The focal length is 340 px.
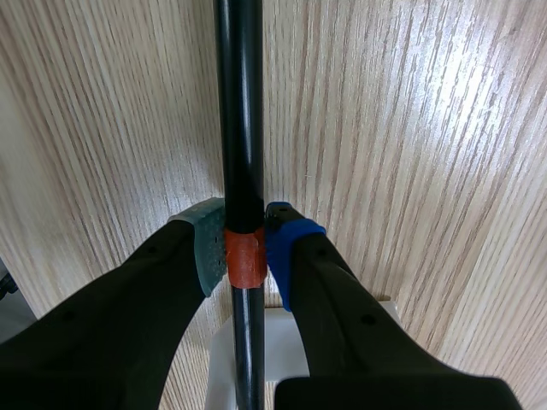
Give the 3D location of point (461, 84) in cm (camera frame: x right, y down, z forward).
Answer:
(5.8, -3.8, 10.4)

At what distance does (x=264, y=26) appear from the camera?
9.5cm

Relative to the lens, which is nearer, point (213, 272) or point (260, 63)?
point (260, 63)

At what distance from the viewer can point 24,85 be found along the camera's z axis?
100 millimetres

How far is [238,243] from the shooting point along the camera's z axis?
0.099 m

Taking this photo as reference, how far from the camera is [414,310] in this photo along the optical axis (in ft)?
0.526

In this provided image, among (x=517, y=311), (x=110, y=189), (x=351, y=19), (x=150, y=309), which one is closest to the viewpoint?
(x=150, y=309)

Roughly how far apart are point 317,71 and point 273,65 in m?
0.013

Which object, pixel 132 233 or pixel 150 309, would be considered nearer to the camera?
pixel 150 309

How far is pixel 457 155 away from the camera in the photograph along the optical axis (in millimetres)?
117

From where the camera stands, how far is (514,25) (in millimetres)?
95

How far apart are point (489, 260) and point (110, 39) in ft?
0.538

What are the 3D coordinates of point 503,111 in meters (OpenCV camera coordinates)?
(0.074, -0.030, 0.109)

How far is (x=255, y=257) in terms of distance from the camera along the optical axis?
0.102m

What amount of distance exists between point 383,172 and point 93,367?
0.336 ft

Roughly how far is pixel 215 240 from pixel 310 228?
0.098ft

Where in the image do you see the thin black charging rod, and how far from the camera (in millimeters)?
[240,102], 82 millimeters

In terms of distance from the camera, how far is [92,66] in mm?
98
